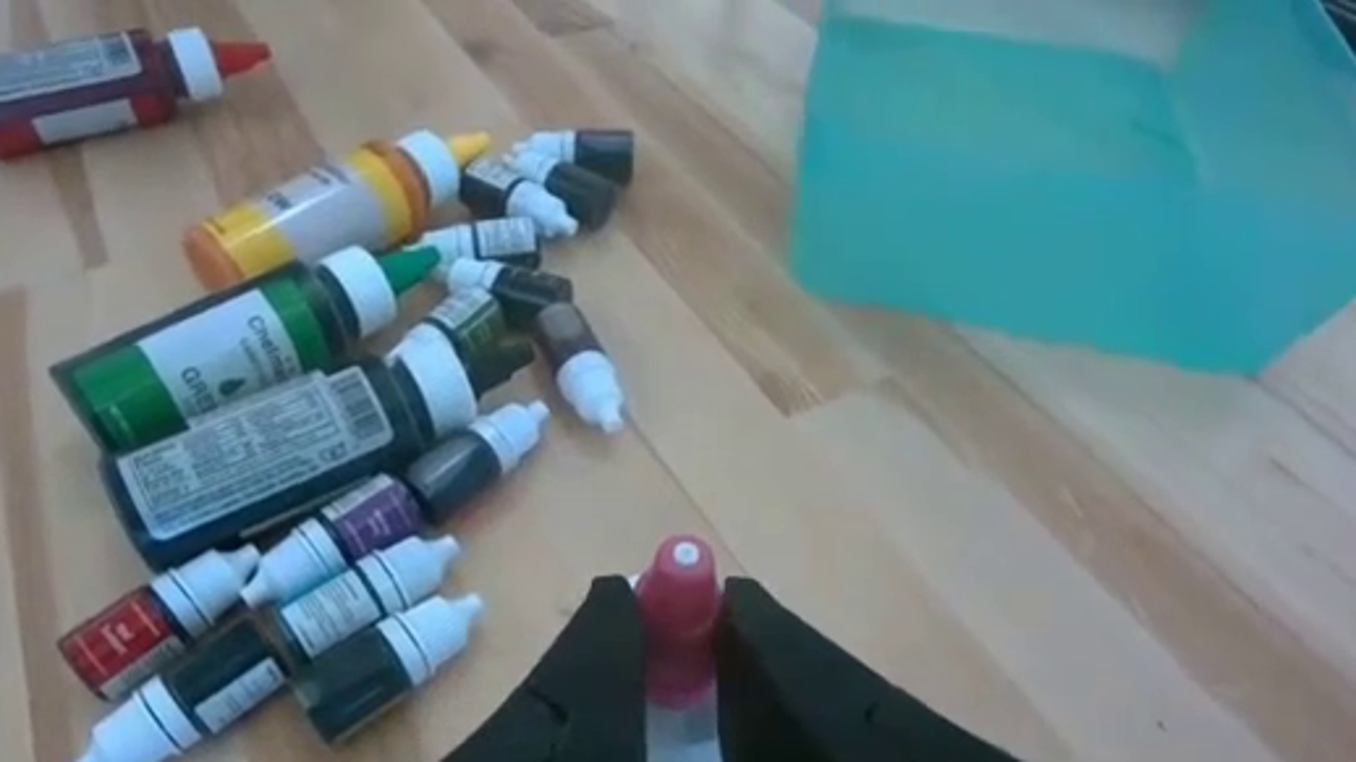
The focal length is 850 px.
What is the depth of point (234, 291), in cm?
24.8
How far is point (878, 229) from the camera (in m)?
0.278
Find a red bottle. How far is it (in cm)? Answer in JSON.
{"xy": [95, 85], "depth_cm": 33.6}
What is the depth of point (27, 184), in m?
0.335
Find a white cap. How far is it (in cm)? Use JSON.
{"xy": [587, 383], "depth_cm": 25.5}
